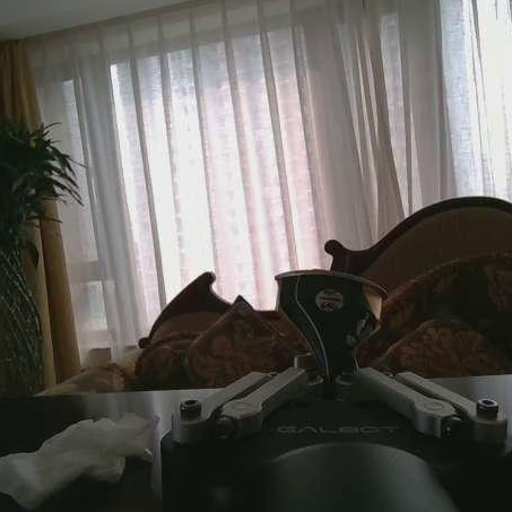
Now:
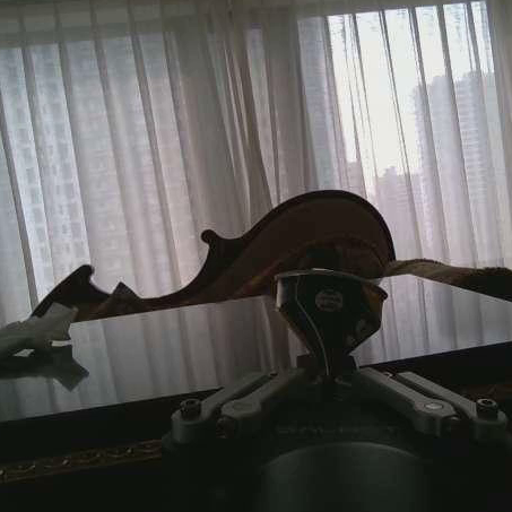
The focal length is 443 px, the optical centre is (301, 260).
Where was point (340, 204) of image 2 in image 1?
[486, 213]
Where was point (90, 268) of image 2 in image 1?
[212, 276]
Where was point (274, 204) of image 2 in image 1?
[406, 213]
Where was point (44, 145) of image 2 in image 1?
[177, 149]
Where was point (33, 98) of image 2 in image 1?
[168, 104]
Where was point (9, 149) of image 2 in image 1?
[146, 154]
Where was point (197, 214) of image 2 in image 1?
[322, 220]
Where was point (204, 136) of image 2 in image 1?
[330, 135]
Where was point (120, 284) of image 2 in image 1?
[238, 296]
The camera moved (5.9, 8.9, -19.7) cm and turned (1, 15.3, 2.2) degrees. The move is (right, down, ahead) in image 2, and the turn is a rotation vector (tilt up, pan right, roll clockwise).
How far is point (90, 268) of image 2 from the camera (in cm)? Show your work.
Match in image 1: (212, 276)
Lens distortion: small
With the camera's turn undone = (212, 276) rotated by (-1, -15.3, -2.2) degrees = (79, 292)
Disparity in y = 292 - 268 = 24 px
Pixels from centre = 292 - 260 = 32 px
Depth = (focal length × move down - pixels from centre × move ahead) / disparity = (443 × 8.9 - 32 × (-19.7)) / 24 = (3942.7 - (-630.4)) / 24 = 4573.1 / 24 = 190.5 cm
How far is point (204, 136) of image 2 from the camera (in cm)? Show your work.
Match in image 1: (330, 135)
Lens distortion: small
With the camera's turn undone = (330, 135) rotated by (-1, -15.3, -2.2) degrees = (206, 142)
Disparity in y = 142 - 136 = 6 px, too small to triangulate
Estimated depth ≈ 247.5 cm
